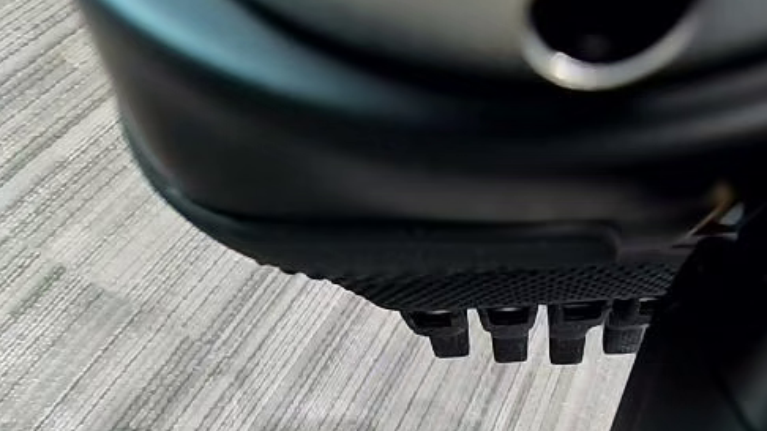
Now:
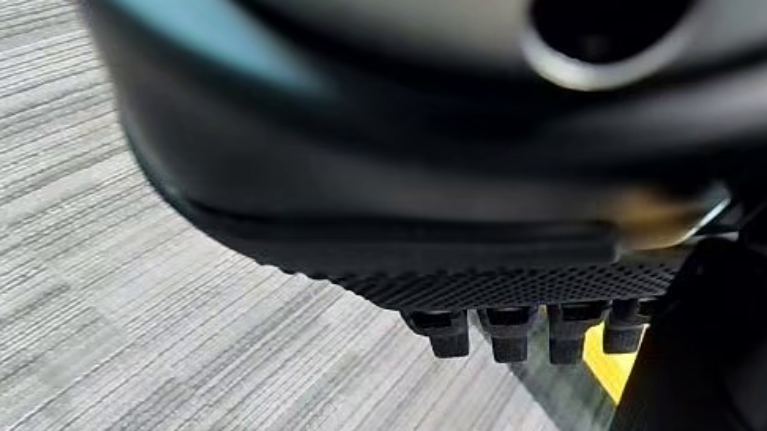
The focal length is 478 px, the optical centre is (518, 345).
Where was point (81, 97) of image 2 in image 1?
[25, 77]
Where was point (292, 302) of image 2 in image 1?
hidden
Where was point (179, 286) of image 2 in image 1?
[168, 248]
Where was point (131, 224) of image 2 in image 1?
[106, 194]
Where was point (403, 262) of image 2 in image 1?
on the gripper
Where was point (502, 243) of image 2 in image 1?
on the gripper
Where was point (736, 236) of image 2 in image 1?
on the gripper
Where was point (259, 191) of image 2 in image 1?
on the gripper
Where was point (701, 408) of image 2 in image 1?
on the gripper
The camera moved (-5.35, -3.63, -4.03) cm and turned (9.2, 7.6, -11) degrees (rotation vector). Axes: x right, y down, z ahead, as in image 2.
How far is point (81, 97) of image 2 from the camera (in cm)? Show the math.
In image 1: (25, 77)
Lens distortion: too large to triangulate
Depth by eye ≈ 49.2 cm
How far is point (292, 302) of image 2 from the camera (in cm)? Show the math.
In image 1: hidden, so can't triangulate
Depth by eye ≈ 58.3 cm
